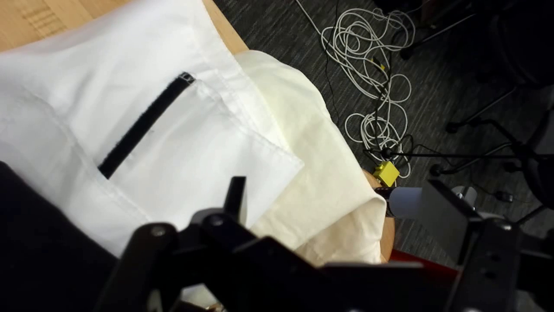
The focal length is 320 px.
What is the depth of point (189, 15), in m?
0.335
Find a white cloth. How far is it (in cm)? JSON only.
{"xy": [83, 78], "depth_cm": 25.6}
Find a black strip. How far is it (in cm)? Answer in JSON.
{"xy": [183, 80], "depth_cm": 23.4}
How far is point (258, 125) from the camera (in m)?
0.326
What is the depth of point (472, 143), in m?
1.939
